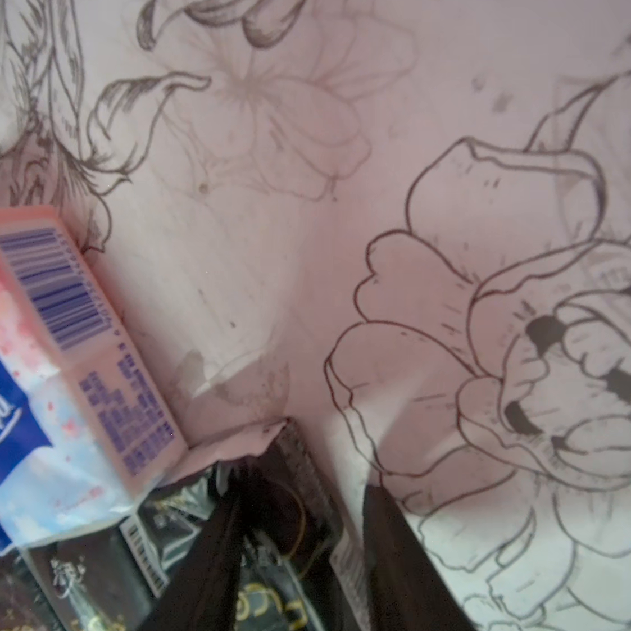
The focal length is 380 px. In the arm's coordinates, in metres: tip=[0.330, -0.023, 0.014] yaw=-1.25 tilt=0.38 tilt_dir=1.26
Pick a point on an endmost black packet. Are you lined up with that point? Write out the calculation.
Endmost black packet: at (300, 595)
Where the gripper would land: (307, 511)
Gap right in the picture ~ 0.003 m
Gap up in the picture ~ -0.010 m
Picture right, in the arm's axes = (cos(yaw), sin(yaw)) = (cos(-1.25), sin(-1.25)) = (0.315, -0.949)
Picture up, in the arm's axes = (-sin(yaw), cos(yaw)) = (0.949, 0.315)
Move = gap right * picture right + gap up * picture up = 0.003 * (0.315, -0.949) + (-0.010) * (0.949, 0.315) = (-0.009, -0.006) m
Target = tip + move = (0.330, -0.023) + (-0.009, -0.006) = (0.321, -0.029) m
Length of the move = sqrt((-0.009)**2 + (-0.006)**2) = 0.011 m
Lined up (within 0.02 m)? 0.011 < 0.02, so yes
